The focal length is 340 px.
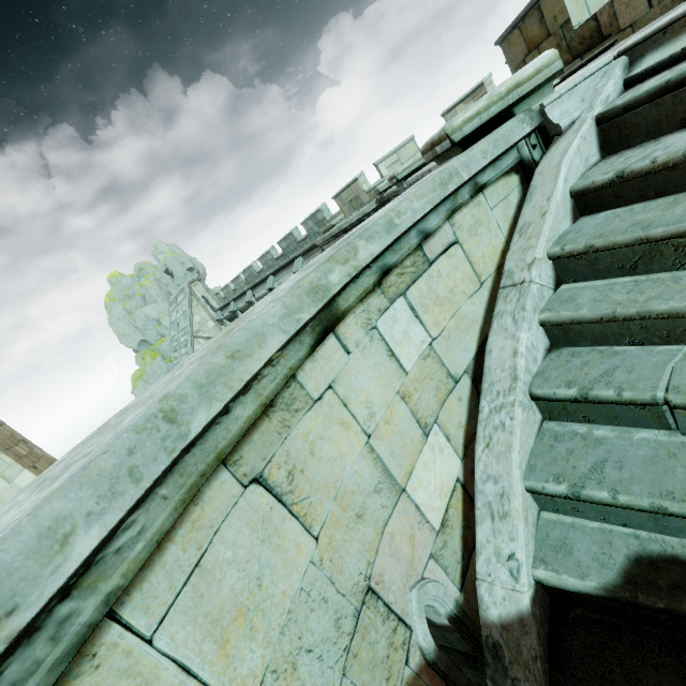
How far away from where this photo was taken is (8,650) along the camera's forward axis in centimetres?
67

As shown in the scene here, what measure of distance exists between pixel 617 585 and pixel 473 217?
7.86 ft

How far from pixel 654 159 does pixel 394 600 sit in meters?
2.83

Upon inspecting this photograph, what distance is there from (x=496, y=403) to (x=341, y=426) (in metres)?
1.13

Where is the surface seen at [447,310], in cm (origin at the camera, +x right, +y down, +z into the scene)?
(78, -24, 254)

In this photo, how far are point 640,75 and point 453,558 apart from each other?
3457 millimetres

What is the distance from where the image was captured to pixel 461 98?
14812 mm

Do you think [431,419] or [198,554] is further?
[431,419]

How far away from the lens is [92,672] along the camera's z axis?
834mm

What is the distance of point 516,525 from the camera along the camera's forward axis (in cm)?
193

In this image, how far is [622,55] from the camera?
8.04 ft

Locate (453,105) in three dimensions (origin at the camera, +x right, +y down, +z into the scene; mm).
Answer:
(4877, -10437, 15078)

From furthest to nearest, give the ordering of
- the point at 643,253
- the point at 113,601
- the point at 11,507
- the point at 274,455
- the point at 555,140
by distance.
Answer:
the point at 555,140 > the point at 643,253 > the point at 274,455 > the point at 11,507 > the point at 113,601

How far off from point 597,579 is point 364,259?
2009 mm

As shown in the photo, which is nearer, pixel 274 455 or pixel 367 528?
pixel 274 455

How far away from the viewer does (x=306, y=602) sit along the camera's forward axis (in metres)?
1.36

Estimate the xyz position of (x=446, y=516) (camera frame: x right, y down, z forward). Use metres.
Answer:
(0.66, 1.11, 2.19)

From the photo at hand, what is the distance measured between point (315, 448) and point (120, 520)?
881 millimetres

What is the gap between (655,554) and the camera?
1646 mm

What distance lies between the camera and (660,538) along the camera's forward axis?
1683 millimetres

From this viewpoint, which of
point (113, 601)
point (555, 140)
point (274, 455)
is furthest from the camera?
point (555, 140)

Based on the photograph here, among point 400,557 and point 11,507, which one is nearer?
point 11,507

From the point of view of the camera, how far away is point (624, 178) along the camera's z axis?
2.14m
